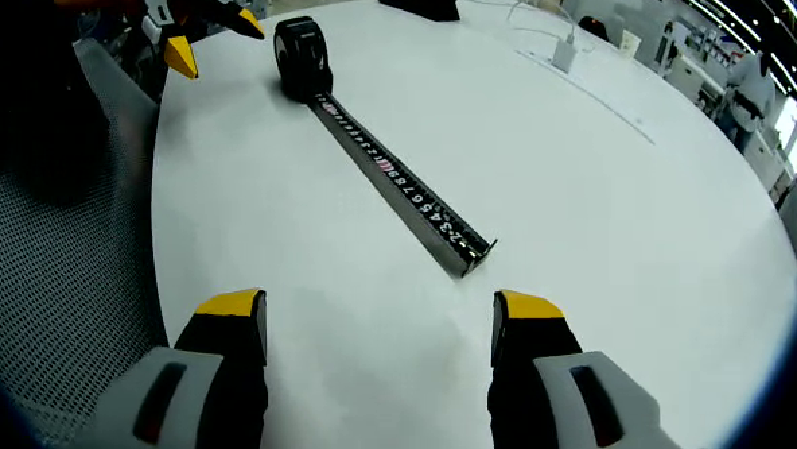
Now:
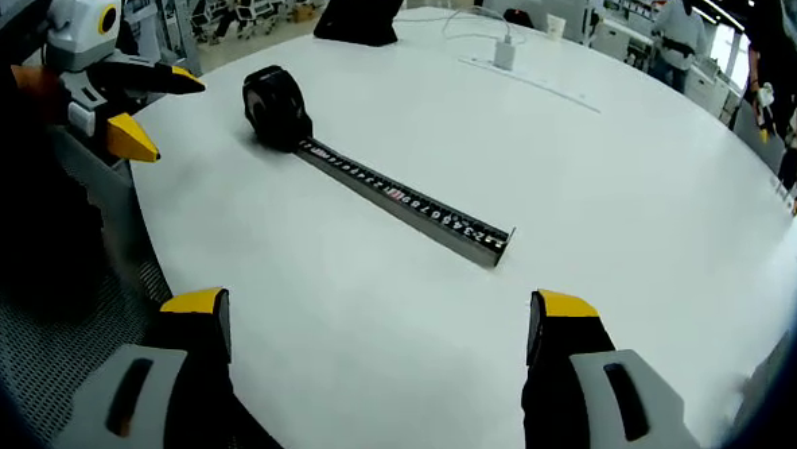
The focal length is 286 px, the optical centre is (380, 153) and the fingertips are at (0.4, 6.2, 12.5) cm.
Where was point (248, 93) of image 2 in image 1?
[277, 39]
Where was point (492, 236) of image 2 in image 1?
[469, 242]
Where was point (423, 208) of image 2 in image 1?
[407, 187]
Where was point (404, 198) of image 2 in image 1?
[391, 172]
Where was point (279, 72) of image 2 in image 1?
[308, 22]
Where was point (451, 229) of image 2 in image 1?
[427, 220]
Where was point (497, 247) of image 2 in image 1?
[471, 256]
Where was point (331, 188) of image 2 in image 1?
[329, 145]
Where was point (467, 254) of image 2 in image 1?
[437, 253]
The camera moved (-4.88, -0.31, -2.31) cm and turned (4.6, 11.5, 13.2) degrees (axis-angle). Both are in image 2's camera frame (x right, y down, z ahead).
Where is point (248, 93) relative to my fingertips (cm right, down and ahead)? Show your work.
Match in image 1: (277, 39)
Lens distortion: noticeable, but triangulation still works here
Without the rotation = (277, 39) rotated by (-4.6, -11.5, -13.2) degrees = (187, 89)
Shift in x = 187 - 248 = -61 px
Pixels from centre = 187 - 380 = -193 px
Depth = (focal length * move right - pixels from centre * move ahead) / shift = (286 * (-4.88) - (-193) * (-2.31)) / (-61) = (-1395.68 - 445.83) / (-61) = -1841.51 / (-61) = 30.2 cm
Right of the camera: about -15.3 cm
Down from the camera: about -7.0 cm
Offset = (right, down, depth) - fingertips = (-15.3, -7.0, 30.2) - (0.4, 6.2, 12.5) = (-15.7, -13.2, 17.7) cm
Is that point where the fingertips would close? no
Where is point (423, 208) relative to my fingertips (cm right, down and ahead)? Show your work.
Match in image 1: (407, 187)
Lens distortion: small
Without the rotation = (407, 187) rotated by (-4.6, -11.5, -13.2) degrees = (360, 210)
Shift in x = 360 - 423 = -63 px
Pixels from centre = 360 - 380 = -20 px
Depth = (focal length * move right - pixels from centre * move ahead) / shift = (286 * (-4.88) - (-20) * (-2.31)) / (-63) = (-1395.68 - 46.2) / (-63) = -1441.88 / (-63) = 22.9 cm
Right of the camera = (x - centre x) * depth / focal length = (423 - 380) * 22.9 / 286 = 3.4 cm
Down from the camera = (y - centre y) * depth / focal length = (208 - 153) * 22.9 / 286 = 4.4 cm
Offset = (right, down, depth) - fingertips = (3.4, 4.4, 22.9) - (0.4, 6.2, 12.5) = (3.0, -1.8, 10.4) cm
Is that point where the fingertips would close? no
